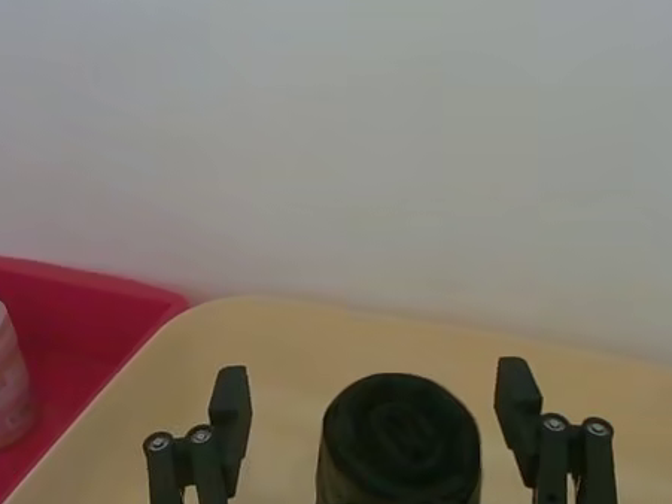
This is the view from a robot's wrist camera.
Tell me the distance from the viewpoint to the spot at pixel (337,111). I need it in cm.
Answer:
31.2
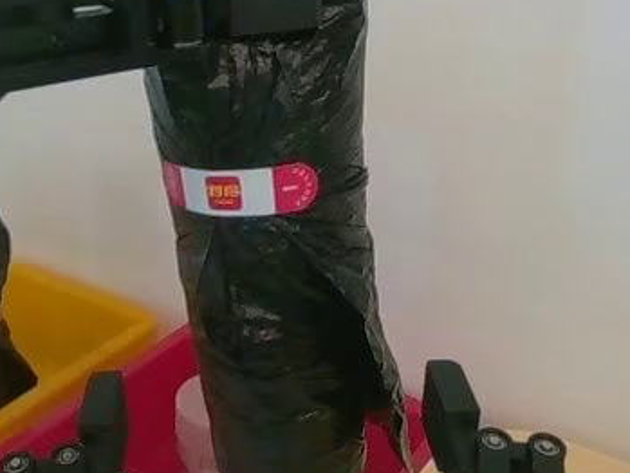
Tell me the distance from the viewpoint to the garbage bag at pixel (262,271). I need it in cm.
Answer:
14.5
